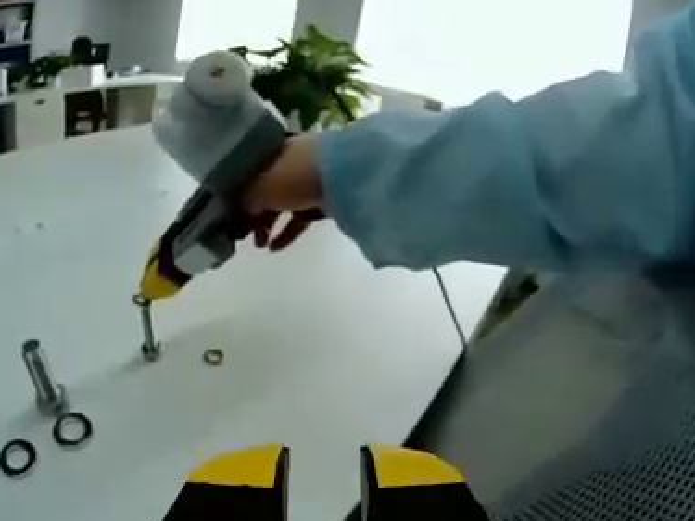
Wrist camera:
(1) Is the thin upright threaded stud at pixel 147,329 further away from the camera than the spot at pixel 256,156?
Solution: Yes
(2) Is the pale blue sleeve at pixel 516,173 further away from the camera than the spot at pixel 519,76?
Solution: No
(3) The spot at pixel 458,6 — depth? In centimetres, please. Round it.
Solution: Looks like 211 cm.
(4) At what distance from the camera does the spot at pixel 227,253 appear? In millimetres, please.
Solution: 269 mm.
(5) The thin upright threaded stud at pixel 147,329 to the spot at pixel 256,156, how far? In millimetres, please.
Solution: About 191 mm apart.
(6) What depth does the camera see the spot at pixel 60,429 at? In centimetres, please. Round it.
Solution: Around 23 cm.
